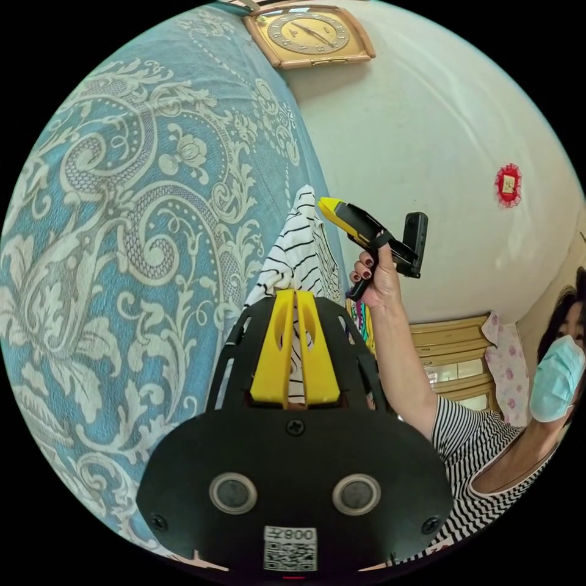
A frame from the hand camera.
Operator: Hey, which is nearer the camera, the spot at (205, 248) or the spot at (295, 181)?
Robot: The spot at (205, 248) is closer to the camera.
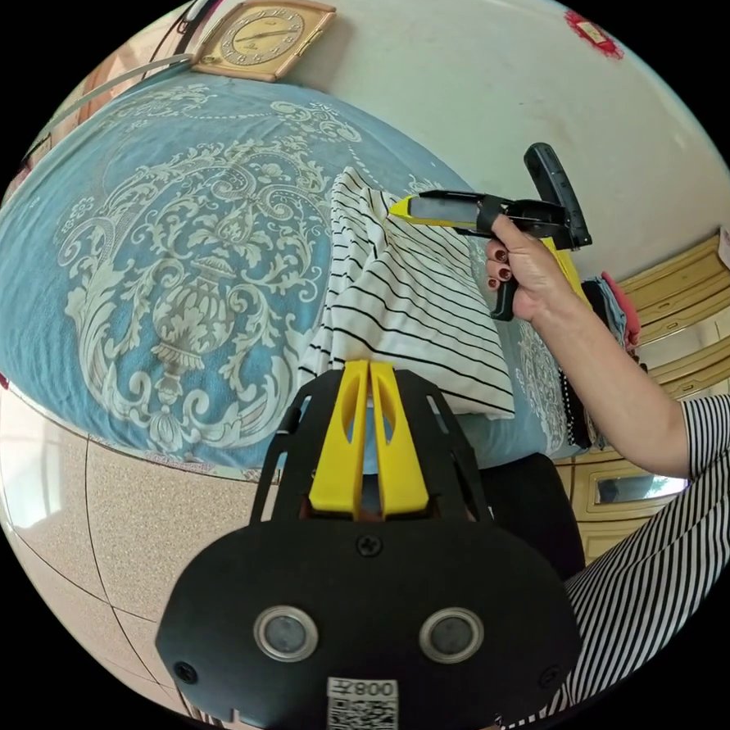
Operator: Hey, which is nearer the camera, the spot at (237, 366) or the spot at (261, 186)?
Robot: The spot at (237, 366) is closer to the camera.
